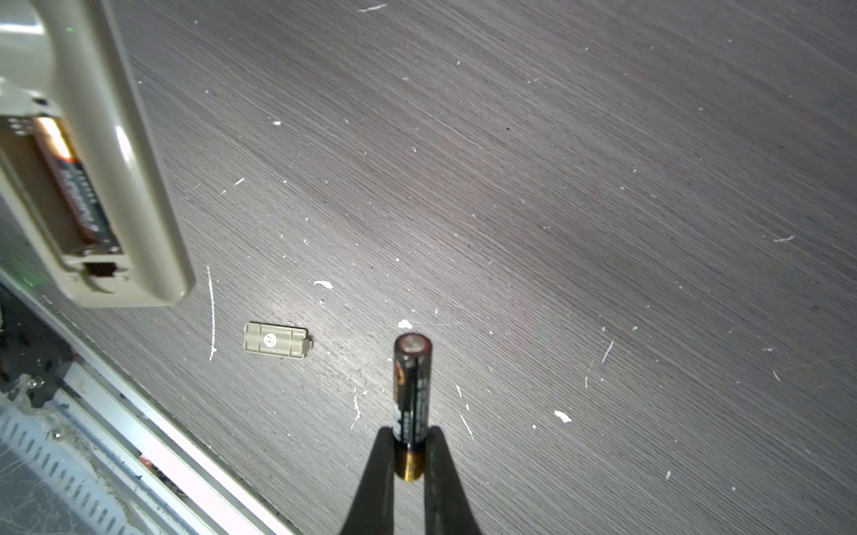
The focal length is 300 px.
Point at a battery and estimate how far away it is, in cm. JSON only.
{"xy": [412, 350], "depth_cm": 7.6}
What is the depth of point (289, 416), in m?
0.258
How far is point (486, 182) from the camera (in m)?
0.233
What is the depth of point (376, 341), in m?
0.247
